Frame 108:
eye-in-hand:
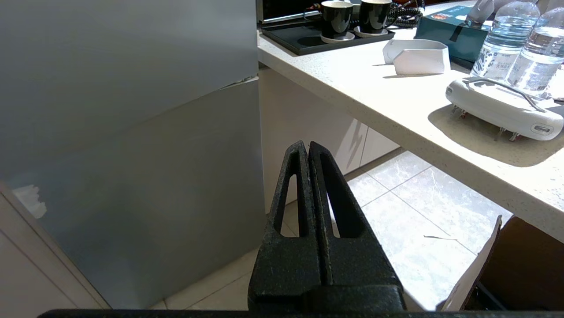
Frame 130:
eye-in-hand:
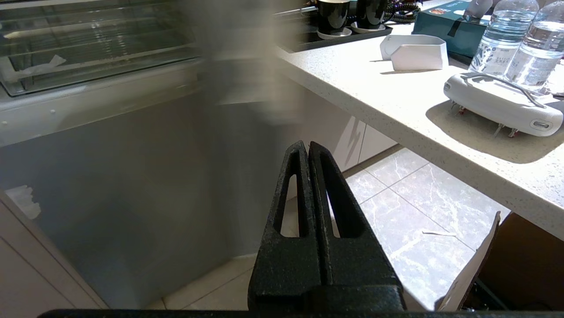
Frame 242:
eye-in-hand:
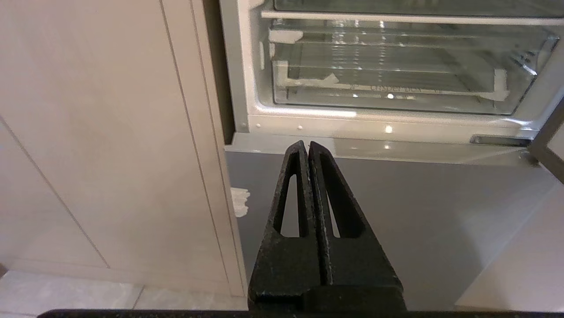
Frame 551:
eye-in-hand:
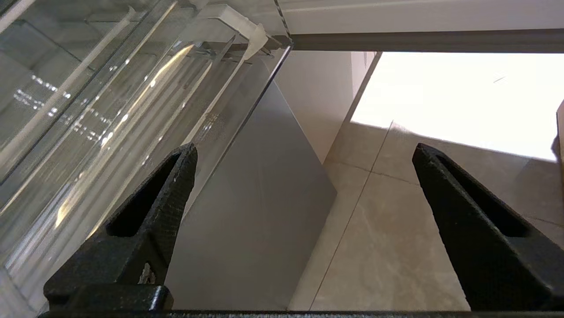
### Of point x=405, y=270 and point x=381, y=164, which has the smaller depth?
Point x=405, y=270 is in front.

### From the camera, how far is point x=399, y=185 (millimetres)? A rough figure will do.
The depth is 1087 mm.

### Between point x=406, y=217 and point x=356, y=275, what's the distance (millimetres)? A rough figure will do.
Somewhere around 275 mm.

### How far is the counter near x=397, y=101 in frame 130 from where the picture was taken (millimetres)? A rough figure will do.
The counter near x=397, y=101 in frame 130 sits about 596 mm away.

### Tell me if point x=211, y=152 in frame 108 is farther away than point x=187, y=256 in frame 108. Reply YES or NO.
NO

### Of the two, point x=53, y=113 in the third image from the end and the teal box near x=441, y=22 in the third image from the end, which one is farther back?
The teal box near x=441, y=22 in the third image from the end.

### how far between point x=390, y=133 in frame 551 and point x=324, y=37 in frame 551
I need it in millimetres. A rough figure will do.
~867 mm

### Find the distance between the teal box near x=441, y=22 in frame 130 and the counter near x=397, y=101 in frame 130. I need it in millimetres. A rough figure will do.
Around 381 mm.

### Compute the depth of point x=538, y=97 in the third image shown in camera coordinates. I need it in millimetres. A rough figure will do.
Close to 509 mm.

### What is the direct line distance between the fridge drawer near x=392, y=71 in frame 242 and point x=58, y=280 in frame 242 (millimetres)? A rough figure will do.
I'd say 1438 mm.

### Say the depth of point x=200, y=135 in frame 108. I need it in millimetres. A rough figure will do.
I'd estimate 817 mm.

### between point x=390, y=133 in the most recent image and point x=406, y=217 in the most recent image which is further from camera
Point x=390, y=133 in the most recent image is more distant.

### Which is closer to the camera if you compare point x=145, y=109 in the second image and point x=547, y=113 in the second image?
Looks like point x=547, y=113 in the second image.

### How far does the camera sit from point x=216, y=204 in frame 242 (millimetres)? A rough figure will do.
Somewhere near 777 mm.

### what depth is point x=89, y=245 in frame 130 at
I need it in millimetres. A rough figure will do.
Looks like 786 mm.

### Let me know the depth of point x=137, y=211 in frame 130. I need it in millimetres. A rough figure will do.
The depth is 827 mm.

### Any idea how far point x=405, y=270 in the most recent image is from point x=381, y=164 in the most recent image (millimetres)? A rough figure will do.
I'd say 410 mm.

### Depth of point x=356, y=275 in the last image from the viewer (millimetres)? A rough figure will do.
That's 987 mm.

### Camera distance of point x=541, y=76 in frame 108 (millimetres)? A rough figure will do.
I'd say 539 mm.

